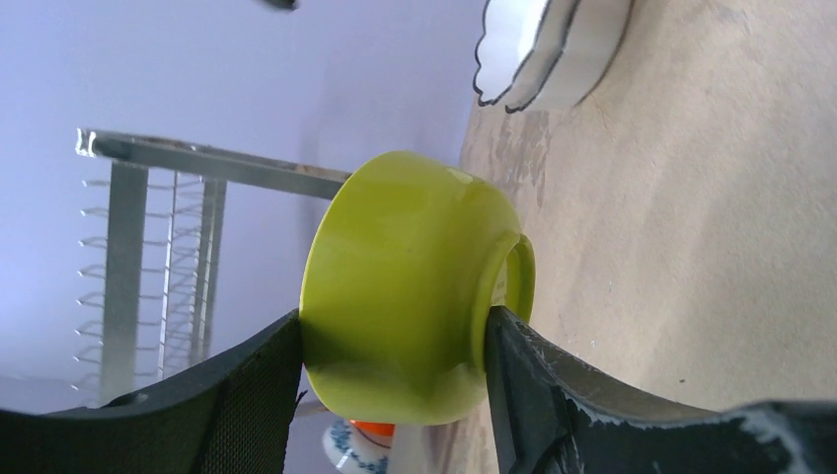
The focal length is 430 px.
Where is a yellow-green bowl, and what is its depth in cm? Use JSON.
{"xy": [419, 257], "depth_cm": 12.6}
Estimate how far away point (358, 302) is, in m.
0.13
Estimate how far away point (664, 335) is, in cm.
21.0
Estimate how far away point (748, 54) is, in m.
0.19
